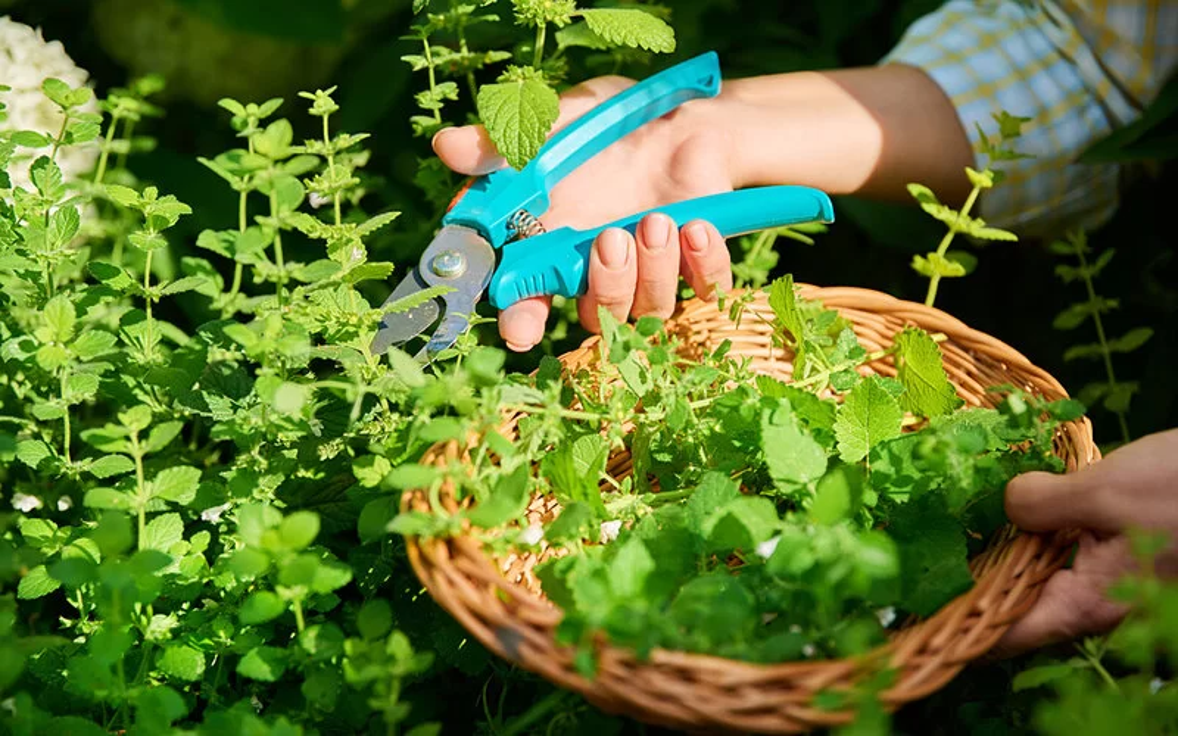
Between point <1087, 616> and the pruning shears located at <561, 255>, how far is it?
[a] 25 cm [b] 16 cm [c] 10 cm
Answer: a
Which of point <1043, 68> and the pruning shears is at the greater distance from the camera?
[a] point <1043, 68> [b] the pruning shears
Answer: a
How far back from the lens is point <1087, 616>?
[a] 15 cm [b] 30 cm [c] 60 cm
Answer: c
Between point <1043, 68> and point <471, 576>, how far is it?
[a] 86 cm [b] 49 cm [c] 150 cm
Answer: b
